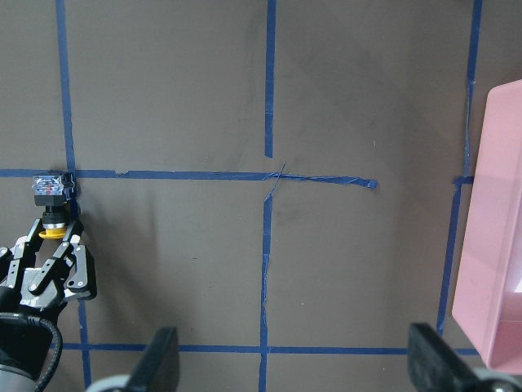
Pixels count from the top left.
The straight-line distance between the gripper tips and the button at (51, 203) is 38.6 cm.
